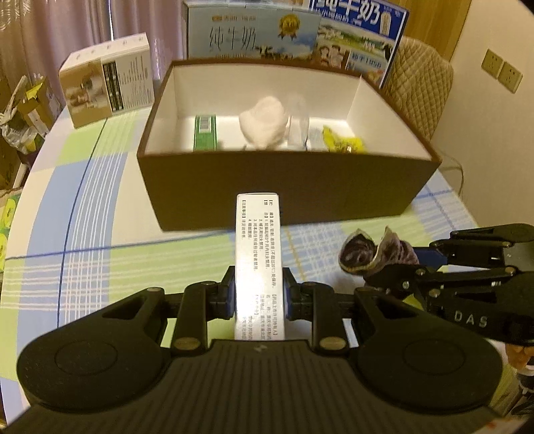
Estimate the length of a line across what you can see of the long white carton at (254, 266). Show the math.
Actual size ≈ 2.5 cm
Edges: (235, 266), (281, 266)
Apparent size = 281 - 235 = 46 px
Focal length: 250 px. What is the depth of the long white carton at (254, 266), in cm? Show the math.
Distance = focal length · actual size / apparent size = 250 · 2.5 / 46 = 13.6 cm
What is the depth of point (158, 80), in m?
0.512
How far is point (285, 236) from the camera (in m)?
0.301
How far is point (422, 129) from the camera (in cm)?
80.8
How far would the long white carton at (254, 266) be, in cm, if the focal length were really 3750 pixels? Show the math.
Distance = focal length · actual size / apparent size = 3750 · 2.5 / 46 = 203.8 cm
